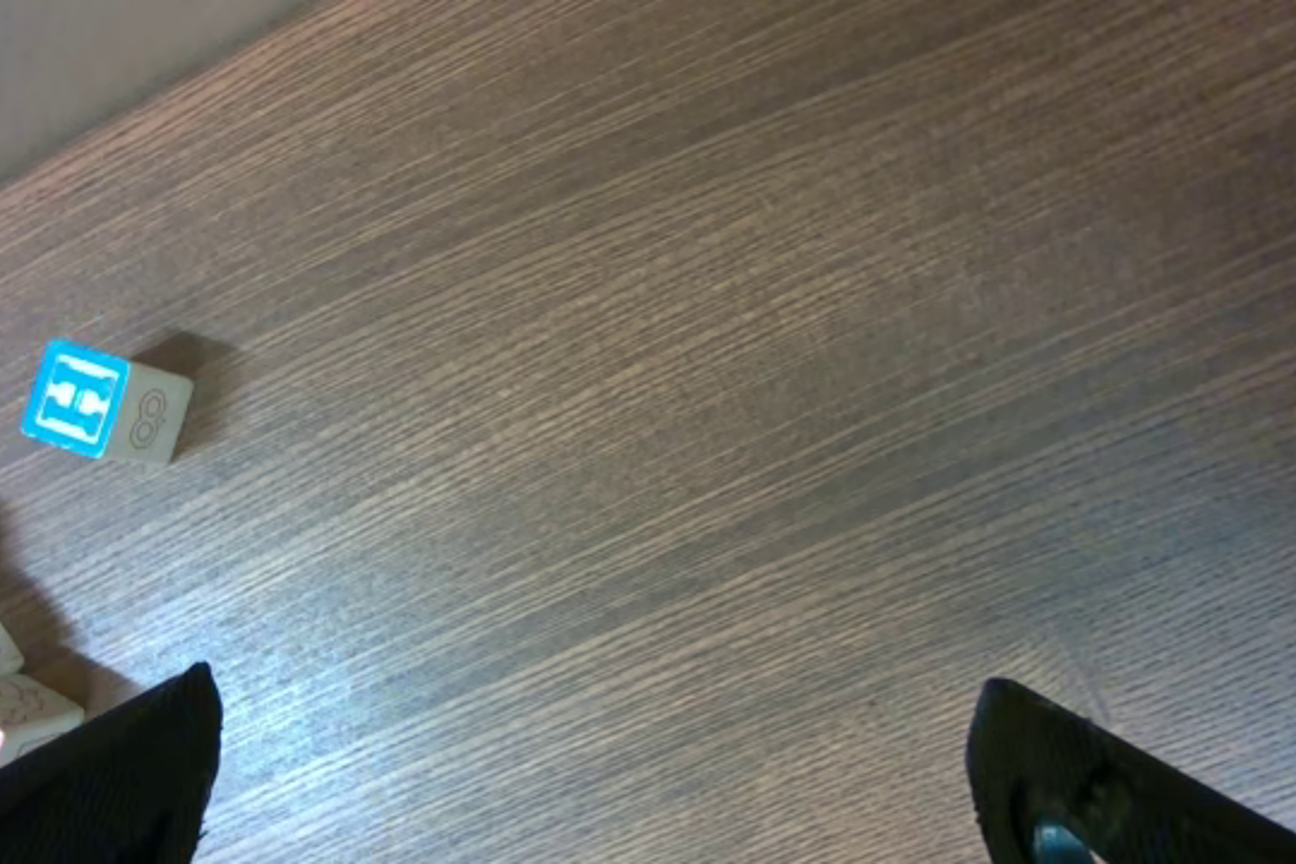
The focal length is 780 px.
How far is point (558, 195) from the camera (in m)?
0.248
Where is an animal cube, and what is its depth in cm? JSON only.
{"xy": [109, 404], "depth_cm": 22.9}
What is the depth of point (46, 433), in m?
0.231
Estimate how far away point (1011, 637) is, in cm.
21.4
